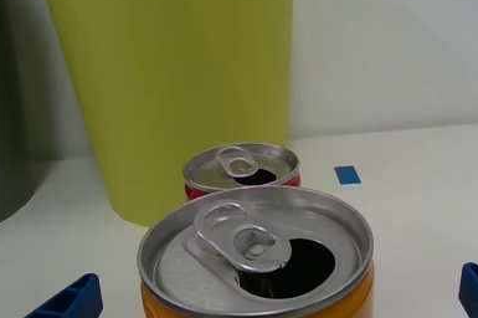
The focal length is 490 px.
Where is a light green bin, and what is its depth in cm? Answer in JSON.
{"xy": [173, 41], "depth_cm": 31.4}
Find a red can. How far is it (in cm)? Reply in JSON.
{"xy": [241, 172], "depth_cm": 21.5}
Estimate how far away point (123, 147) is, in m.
0.354
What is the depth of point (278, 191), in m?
0.130
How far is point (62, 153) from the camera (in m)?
0.517
